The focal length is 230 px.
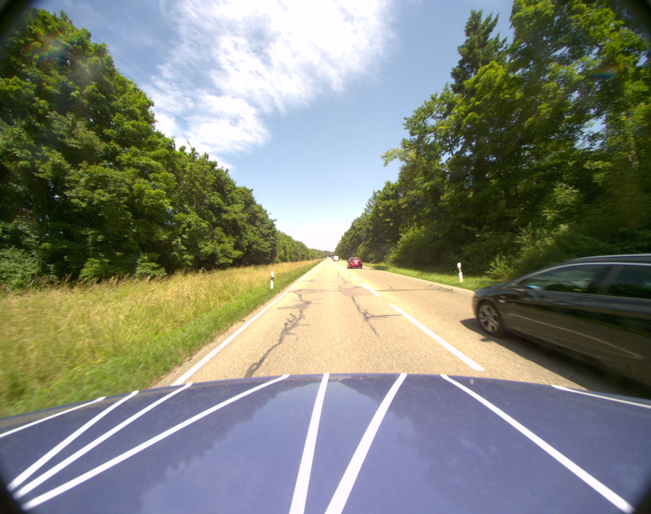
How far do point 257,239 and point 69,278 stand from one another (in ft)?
75.3

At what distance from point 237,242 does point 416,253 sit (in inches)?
982

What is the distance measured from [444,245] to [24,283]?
28.8 metres

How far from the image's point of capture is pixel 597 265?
28.2 feet

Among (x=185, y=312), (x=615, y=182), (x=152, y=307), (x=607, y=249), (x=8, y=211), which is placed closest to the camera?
(x=185, y=312)

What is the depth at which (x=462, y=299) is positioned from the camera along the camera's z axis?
898 centimetres

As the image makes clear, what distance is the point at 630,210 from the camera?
28.6ft

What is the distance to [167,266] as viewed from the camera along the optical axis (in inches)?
994

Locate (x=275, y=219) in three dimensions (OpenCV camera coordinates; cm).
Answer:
(-990, -775, 4455)

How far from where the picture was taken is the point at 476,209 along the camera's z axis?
17.0 meters

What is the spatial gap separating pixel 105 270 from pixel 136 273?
1.53 m

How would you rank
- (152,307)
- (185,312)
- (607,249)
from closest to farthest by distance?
1. (185,312)
2. (152,307)
3. (607,249)

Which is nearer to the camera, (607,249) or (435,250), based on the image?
(607,249)

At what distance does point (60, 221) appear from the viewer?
16.7 metres

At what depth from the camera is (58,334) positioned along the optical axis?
3500 mm

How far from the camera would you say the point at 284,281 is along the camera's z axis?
1557 cm

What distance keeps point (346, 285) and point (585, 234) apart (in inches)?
426

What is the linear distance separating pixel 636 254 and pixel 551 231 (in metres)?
4.21

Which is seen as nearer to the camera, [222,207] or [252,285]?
[252,285]

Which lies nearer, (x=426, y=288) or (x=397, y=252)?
(x=426, y=288)

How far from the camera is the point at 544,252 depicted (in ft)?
41.9

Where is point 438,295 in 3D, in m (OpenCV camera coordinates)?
(4.88, 1.58, 10.01)

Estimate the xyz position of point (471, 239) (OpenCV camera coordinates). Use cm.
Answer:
(1228, -168, 1946)
